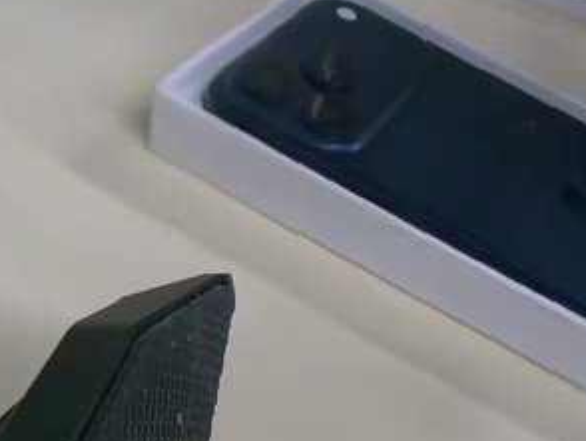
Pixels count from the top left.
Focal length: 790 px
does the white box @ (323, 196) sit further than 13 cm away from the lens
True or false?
true

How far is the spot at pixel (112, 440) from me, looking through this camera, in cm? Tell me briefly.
The distance between the lens and the spot at pixel (112, 440) is 7 cm.

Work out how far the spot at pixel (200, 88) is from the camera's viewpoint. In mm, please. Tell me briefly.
The estimated depth of the spot at pixel (200, 88) from the camera is 212 mm.

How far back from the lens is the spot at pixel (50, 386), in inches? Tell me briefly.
The distance between the lens and the spot at pixel (50, 386) is 3 in.

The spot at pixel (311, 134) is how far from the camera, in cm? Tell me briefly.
The range from the camera to the spot at pixel (311, 134) is 20 cm.

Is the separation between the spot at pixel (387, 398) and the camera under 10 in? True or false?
true

